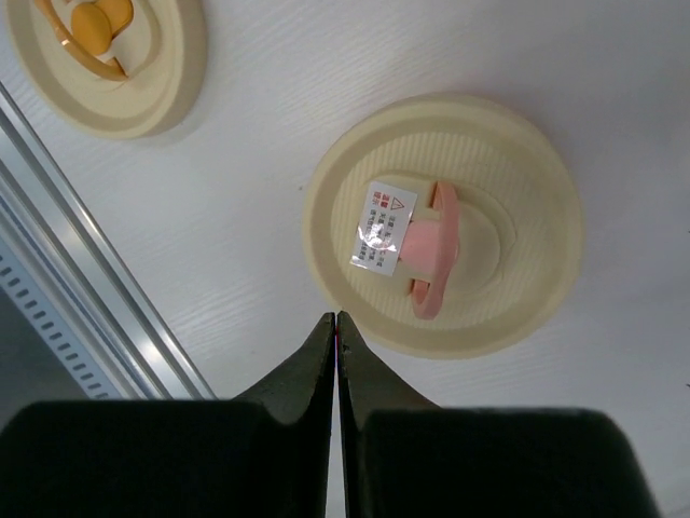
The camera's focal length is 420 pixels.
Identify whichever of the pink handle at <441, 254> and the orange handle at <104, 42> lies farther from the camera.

The orange handle, I'd say.

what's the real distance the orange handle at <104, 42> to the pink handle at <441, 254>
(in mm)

I get 209 mm.

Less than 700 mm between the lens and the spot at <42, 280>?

Yes.

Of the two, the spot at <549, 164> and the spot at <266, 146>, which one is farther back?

Farther: the spot at <266, 146>

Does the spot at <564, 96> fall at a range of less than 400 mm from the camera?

Yes.

